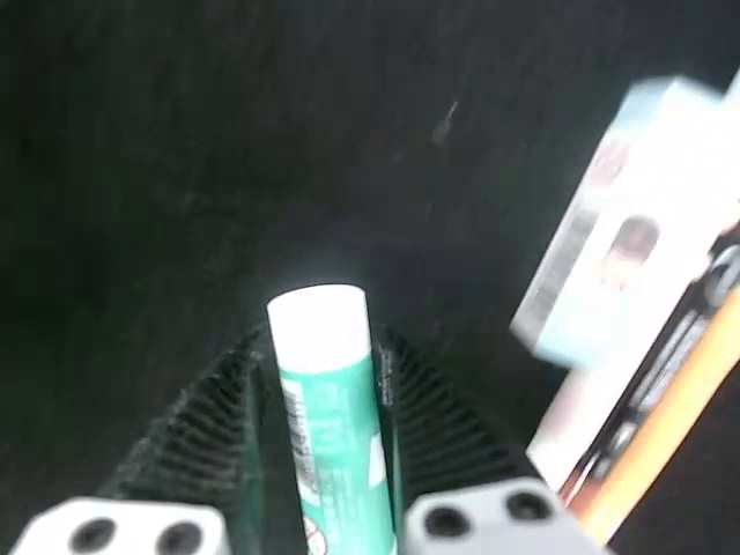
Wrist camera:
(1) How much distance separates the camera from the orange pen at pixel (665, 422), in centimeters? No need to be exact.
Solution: 13
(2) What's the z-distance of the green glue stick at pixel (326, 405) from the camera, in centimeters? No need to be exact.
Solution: 12
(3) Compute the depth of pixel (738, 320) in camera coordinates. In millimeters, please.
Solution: 119
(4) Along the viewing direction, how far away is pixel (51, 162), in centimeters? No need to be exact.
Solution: 12
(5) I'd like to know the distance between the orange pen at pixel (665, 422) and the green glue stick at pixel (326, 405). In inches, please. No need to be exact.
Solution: 3
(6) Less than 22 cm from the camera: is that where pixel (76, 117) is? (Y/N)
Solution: Y.
